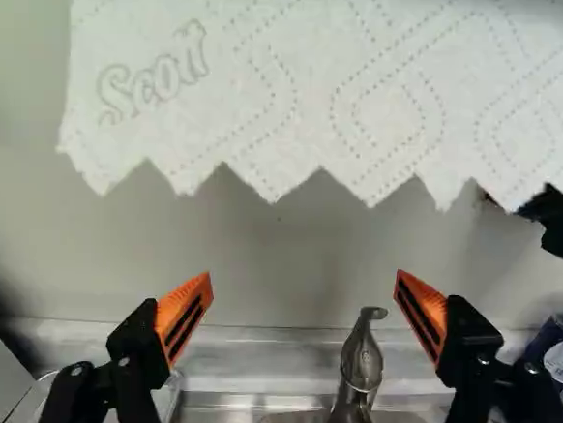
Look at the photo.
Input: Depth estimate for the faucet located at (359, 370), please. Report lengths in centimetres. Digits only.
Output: 23.6
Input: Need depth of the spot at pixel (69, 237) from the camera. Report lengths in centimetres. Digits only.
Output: 32.3
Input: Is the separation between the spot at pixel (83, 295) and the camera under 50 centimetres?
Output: yes
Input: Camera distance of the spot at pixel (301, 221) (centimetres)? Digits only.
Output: 29.2
